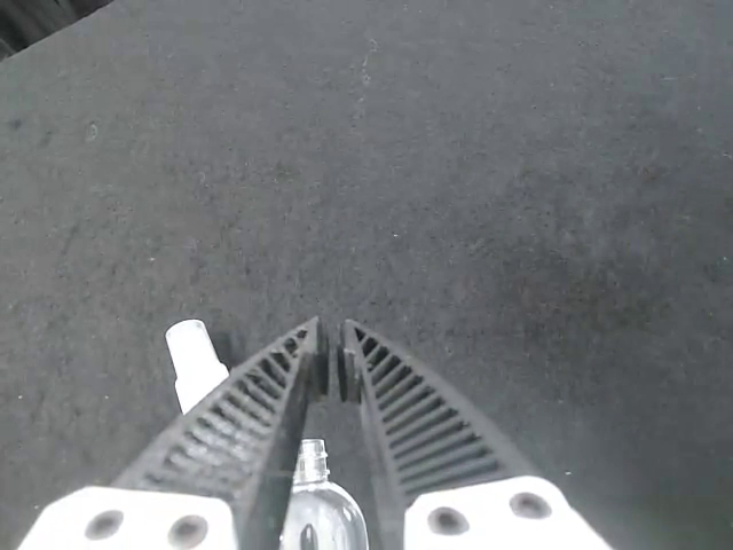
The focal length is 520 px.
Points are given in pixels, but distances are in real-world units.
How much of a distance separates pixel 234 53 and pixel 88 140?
102mm

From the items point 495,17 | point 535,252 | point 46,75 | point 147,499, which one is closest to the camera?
point 147,499

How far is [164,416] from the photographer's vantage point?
0.769ft

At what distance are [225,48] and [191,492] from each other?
0.958ft

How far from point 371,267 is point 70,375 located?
15.6 centimetres

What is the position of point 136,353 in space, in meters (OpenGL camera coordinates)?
(-0.107, -0.040, -0.250)

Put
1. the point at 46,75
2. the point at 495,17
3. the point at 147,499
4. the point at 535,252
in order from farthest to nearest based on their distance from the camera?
1. the point at 46,75
2. the point at 495,17
3. the point at 535,252
4. the point at 147,499

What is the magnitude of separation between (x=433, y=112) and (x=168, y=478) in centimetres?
22.1

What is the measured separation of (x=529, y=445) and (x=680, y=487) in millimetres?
51

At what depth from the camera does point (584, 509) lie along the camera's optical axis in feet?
0.603

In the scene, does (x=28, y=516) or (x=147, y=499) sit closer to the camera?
(x=147, y=499)

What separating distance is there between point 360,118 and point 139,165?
0.129 m

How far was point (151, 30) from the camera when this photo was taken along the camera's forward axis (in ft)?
1.104

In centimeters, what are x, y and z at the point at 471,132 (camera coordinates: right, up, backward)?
(5.4, 6.7, -25.4)

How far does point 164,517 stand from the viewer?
7.5cm

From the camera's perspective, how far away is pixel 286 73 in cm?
29.6

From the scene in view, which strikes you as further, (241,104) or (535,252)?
(241,104)

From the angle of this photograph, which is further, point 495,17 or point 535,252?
point 495,17

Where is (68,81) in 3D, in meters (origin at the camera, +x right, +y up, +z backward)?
(-0.189, 0.121, -0.337)

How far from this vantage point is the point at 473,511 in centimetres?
7.7

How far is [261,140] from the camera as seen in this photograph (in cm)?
28.3

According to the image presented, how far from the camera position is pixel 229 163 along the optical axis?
282 mm

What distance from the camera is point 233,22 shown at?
32.2 cm
